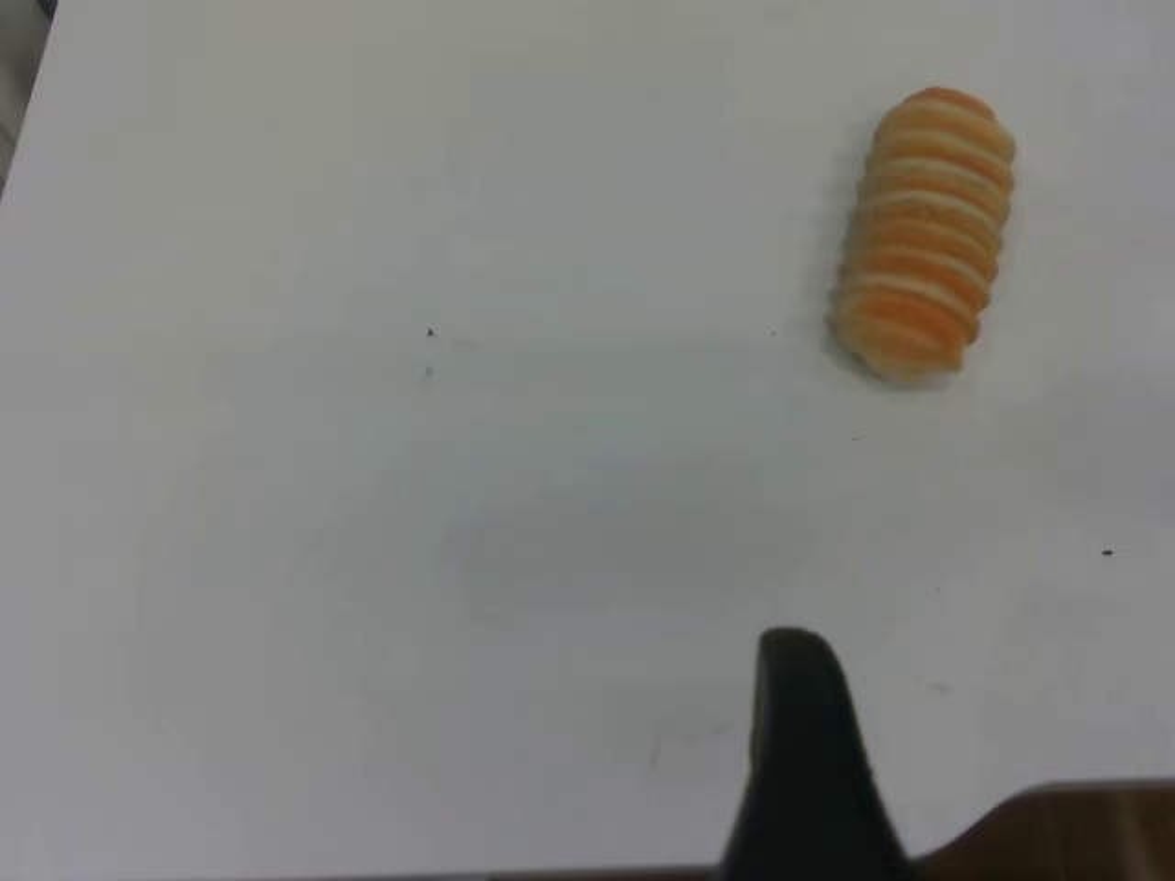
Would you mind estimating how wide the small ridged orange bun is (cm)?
6.2
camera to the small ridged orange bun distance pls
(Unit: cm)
47.9
